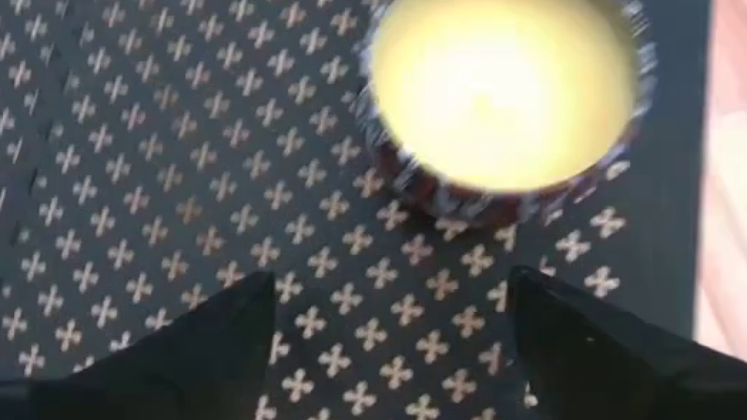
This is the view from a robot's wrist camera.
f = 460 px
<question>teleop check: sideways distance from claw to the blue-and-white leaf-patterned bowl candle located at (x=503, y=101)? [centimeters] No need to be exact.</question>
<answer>2 cm right</answer>
